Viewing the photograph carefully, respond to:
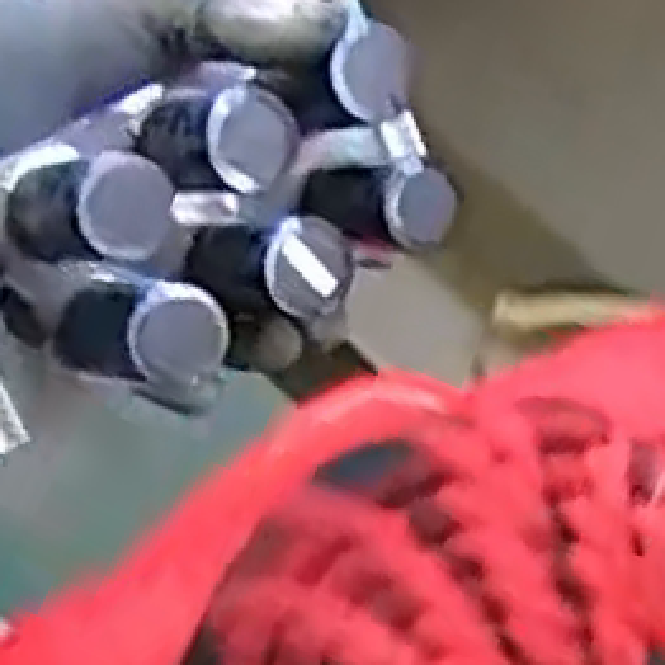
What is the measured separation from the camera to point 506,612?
24.83 inches

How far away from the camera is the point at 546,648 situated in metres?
0.633

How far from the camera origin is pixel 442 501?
2.100 feet

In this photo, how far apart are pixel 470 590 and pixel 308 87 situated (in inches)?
9.41

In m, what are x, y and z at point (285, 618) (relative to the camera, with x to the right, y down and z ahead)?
(-0.018, 0.110, 0.627)

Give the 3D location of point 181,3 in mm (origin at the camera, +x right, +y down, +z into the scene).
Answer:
(-43, -94, 469)

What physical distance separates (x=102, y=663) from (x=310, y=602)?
9.4 cm

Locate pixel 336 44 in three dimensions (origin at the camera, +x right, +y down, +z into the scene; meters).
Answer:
(0.001, -0.082, 0.464)

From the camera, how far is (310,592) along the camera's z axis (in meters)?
0.629

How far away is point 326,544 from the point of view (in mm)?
634

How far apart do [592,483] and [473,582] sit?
0.208 feet

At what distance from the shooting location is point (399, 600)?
0.627 m

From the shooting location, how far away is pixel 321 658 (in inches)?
24.57

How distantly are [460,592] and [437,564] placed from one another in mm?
14

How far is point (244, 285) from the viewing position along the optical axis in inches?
18.62

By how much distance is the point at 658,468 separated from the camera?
2.122 feet
